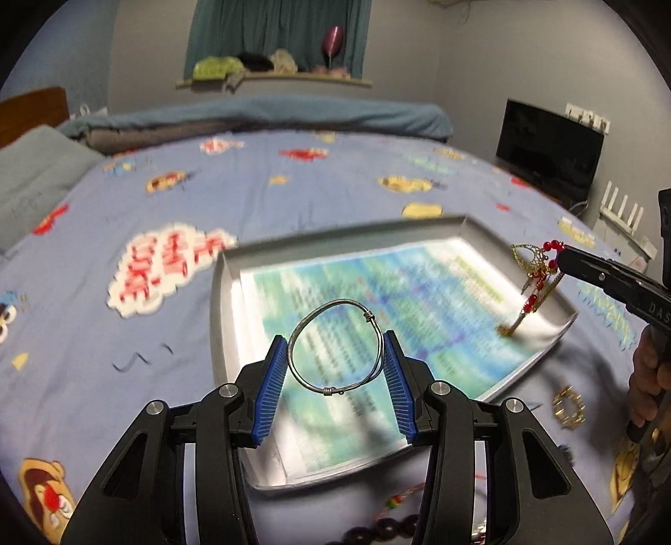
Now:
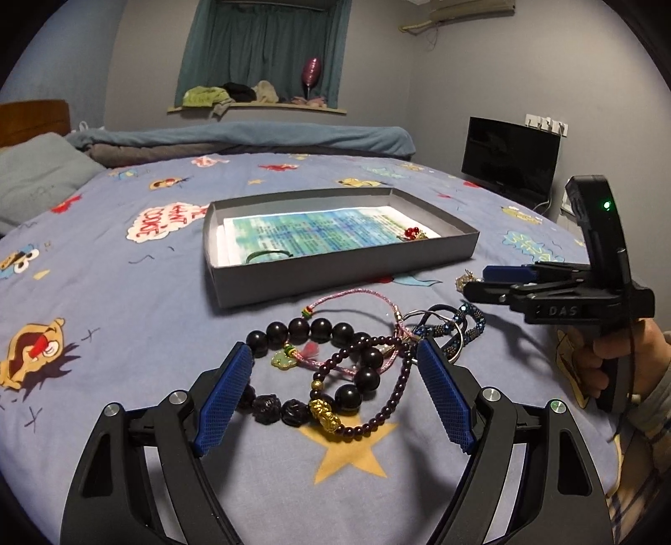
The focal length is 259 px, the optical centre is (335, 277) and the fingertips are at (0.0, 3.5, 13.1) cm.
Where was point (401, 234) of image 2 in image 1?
[486, 302]
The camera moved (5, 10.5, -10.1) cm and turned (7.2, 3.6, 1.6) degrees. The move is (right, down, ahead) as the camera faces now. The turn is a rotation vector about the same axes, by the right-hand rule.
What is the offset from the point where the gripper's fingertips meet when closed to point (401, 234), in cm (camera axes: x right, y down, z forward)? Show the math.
Same point in image 1: (486, 302)
Lens distortion: large, but it mostly cancels out here
Corrected for the turn = (486, 302) rotated by (-7.2, -3.6, -1.6) degrees = (469, 330)
Parallax in y = 330 - 234 = 96 px
Pixels from centre = 330 - 277 = 53 px
Depth = (focal length · move down - pixels from centre · move ahead) / parallax = (259 · 10.5 - 53 · (-10.1)) / 96 = (2719.5 - (-535.3)) / 96 = 3254.8 / 96 = 33.9 cm
Right of the camera ≈ 8.9 cm
Down from the camera ≈ -5.7 cm
Offset = (right, down, depth) - fingertips = (8.9, -5.7, 33.9) - (0.0, 3.5, 13.1) = (8.9, -9.2, 20.8) cm
Between the fingers? no
